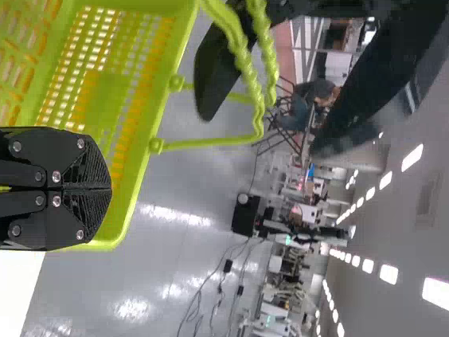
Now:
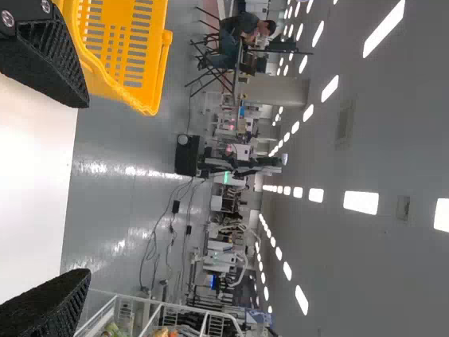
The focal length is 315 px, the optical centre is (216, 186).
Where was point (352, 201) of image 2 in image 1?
[433, 292]
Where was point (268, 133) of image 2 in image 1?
[340, 195]
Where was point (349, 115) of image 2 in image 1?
[435, 189]
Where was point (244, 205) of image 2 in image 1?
[307, 268]
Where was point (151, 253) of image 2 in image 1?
[193, 314]
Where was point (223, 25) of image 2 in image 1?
[296, 90]
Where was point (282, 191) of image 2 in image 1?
[350, 261]
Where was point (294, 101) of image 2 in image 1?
[370, 166]
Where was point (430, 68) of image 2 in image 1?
out of view
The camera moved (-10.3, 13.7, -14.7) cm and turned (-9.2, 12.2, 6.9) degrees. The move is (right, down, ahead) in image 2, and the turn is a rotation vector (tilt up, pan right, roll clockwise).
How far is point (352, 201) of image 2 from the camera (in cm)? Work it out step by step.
In image 1: (433, 292)
Lens distortion: small
Corrected for the turn = (433, 292) rotated by (9.2, -12.2, -6.9) degrees = (347, 211)
Shift in y = 211 - 201 = 10 px
Pixels from centre = 211 - 186 = 25 px
Depth = (focal length * move down - pixels from centre * move ahead) / shift = (315 * 13.7 - 25 * (-14.7)) / 10 = (4315.5 - (-367.5)) / 10 = 4683 / 10 = 468.3 cm
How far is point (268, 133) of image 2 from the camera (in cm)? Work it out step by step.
In image 1: (340, 195)
Lens distortion: small
Corrected for the turn = (340, 195) rotated by (9.2, -12.2, -6.9) degrees = (266, 135)
Shift in x = 266 - 268 = -2 px, too small to triangulate
Depth by eye: about 889.8 cm
